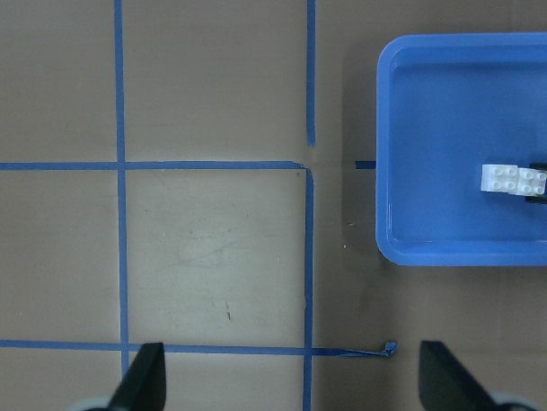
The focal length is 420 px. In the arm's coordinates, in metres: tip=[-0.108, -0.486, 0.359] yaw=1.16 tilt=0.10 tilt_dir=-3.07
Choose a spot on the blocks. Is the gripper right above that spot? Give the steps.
Blocks: pixel (511, 178)
Going straight down, the gripper lands at: (287, 234)
Error right in the picture ≈ 0.263 m
Error up in the picture ≈ 0.064 m
Picture right, in the arm's axes = (cos(yaw), sin(yaw)) = (cos(1.16), sin(1.16)) = (0.399, 0.917)
Picture up, in the arm's axes = (-sin(yaw), cos(yaw)) = (-0.917, 0.399)
Move = error right × picture right + error up × picture up = 0.263 × (0.399, 0.917) + 0.064 × (-0.917, 0.399) = (0.046, 0.267) m
Goal = tip + move = (-0.108, -0.486) + (0.046, 0.267) = (-0.062, -0.219) m
Distance to move = √(0.046² + 0.267²) = 0.271 m
Lined up (within 0.02 m)? 0.271 ≥ 0.02, so no
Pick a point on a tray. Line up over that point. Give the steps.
Tray: pixel (458, 253)
Going straight down, the gripper lands at: (287, 234)
Error right in the picture ≈ 0.200 m
Error up in the picture ≈ -0.022 m
Picture right, in the arm's axes = (cos(yaw), sin(yaw)) = (cos(1.16), sin(1.16)) = (0.399, 0.917)
Picture up, in the arm's axes = (-sin(yaw), cos(yaw)) = (-0.917, 0.399)
Move = error right × picture right + error up × picture up = 0.200 × (0.399, 0.917) + (-0.022) × (-0.917, 0.399) = (0.100, 0.175) m
Goal = tip + move = (-0.108, -0.486) + (0.100, 0.175) = (-0.008, -0.311) m
Distance to move = √(0.100² + 0.175²) = 0.202 m
Already lined up (within 0.02 m)? 0.202 ≥ 0.02, so no
